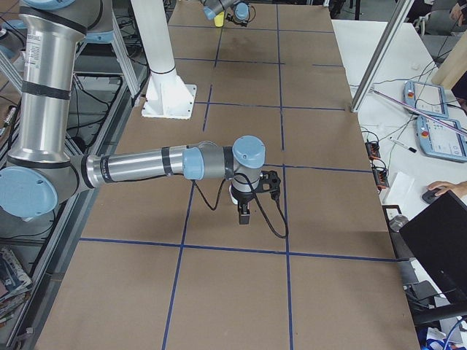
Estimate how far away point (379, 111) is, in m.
1.608
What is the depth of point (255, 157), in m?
0.598
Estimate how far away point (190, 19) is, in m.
2.020
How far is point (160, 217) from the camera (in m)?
1.094
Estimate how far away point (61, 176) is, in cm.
60.2
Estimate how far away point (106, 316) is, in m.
0.888
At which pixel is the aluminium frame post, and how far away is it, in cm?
(398, 17), 103.0 cm
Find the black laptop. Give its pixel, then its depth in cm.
(435, 238), 84.0 cm
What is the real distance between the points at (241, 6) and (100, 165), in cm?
128.6
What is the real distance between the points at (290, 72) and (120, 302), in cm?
147.1
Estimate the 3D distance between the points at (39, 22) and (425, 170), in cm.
159.8
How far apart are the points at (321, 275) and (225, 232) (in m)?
0.381
